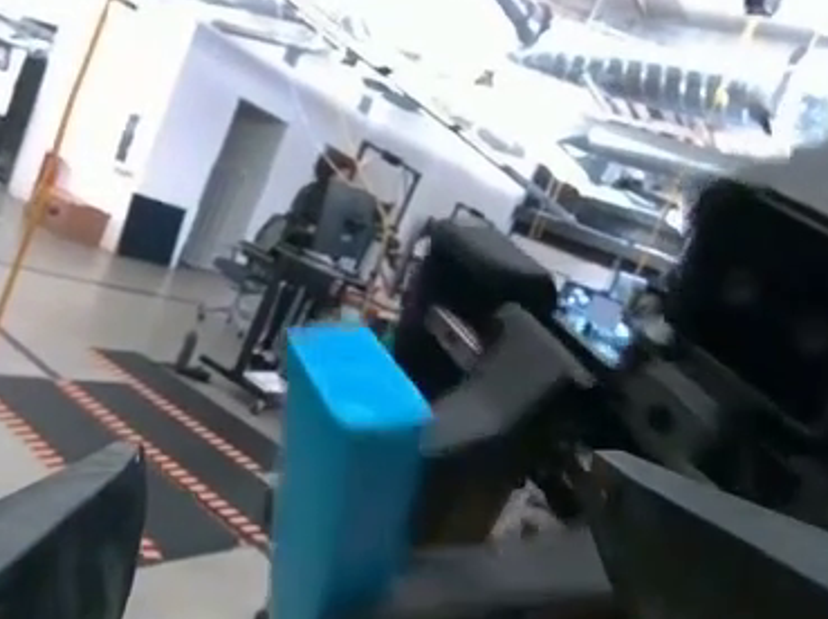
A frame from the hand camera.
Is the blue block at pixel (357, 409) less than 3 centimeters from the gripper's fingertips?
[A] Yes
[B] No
[A] Yes
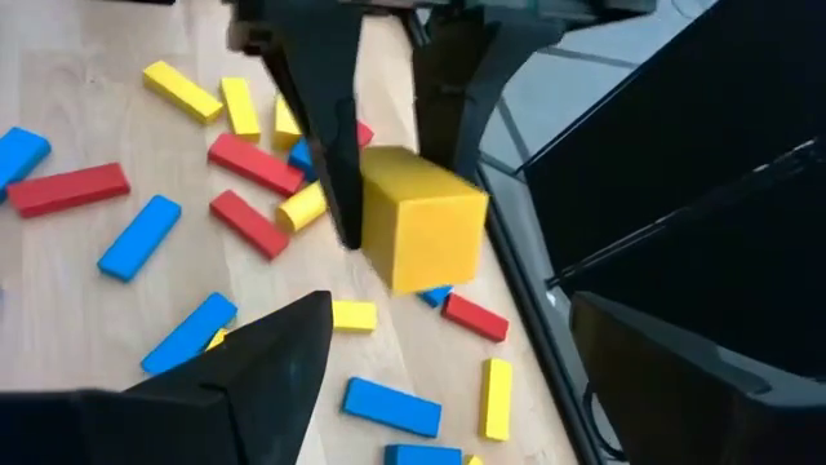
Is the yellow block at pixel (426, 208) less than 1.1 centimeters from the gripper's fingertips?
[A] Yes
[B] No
[B] No
